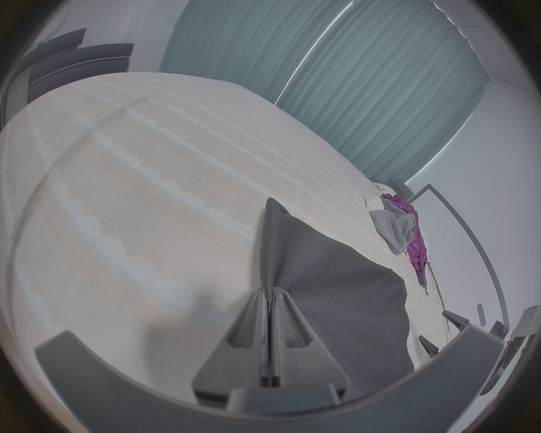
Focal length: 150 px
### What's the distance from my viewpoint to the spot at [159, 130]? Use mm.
About 160 mm

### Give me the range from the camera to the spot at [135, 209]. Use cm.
About 9.4 cm

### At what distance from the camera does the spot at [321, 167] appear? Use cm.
About 42.4 cm

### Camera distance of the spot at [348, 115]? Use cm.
About 111.8 cm

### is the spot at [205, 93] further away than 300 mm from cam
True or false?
True

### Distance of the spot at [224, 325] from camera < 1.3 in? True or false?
False

